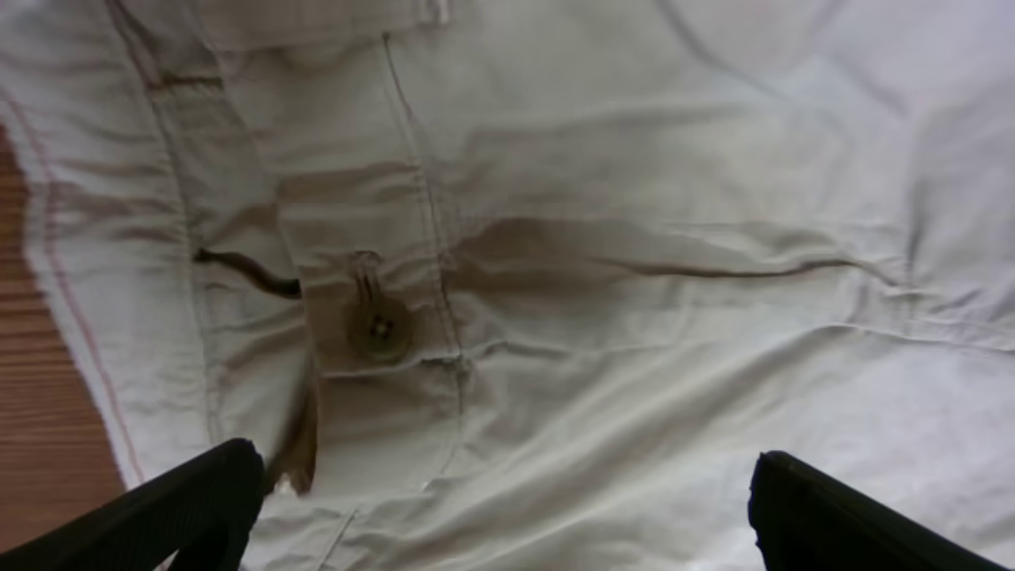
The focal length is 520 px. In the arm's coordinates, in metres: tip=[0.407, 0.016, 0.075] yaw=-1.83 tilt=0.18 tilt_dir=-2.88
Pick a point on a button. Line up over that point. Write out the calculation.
Button: at (383, 318)
Where the gripper would land: (484, 244)
Error right in the image ≈ -0.033 m
Error up in the image ≈ -0.022 m
Image right, in the arm's axes = (cos(yaw), sin(yaw)) = (cos(-1.83), sin(-1.83)) = (-0.256, -0.967)
Image up, in the arm's axes = (-sin(yaw), cos(yaw)) = (0.967, -0.256)
Move = error right * image right + error up * image up = -0.033 * (-0.256, -0.967) + (-0.022) * (0.967, -0.256) = (-0.013, 0.038) m
Target = tip + move = (0.407, 0.016) + (-0.013, 0.038) = (0.394, 0.054) m
Distance to move = sqrt((-0.013)^2 + 0.038^2) = 0.040 m
Lined up before moving (within 0.02 m)? 0.040 >= 0.02, so no
